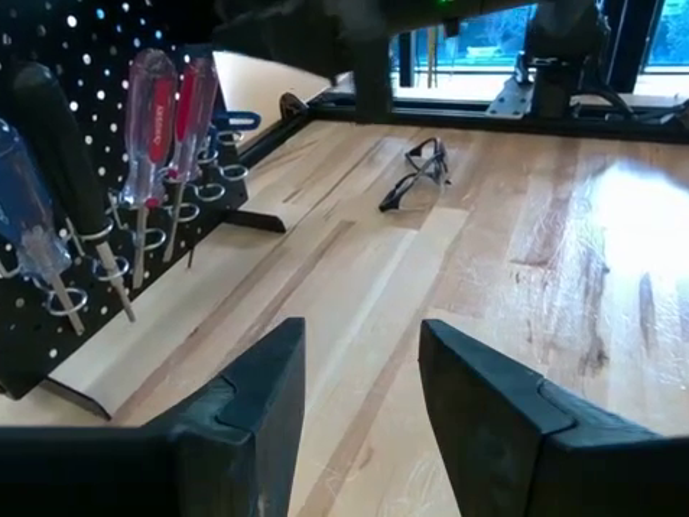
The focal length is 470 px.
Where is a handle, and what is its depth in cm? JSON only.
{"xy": [49, 127], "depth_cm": 26.5}
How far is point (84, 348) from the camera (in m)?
0.404
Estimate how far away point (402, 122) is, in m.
0.728
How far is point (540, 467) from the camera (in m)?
0.057
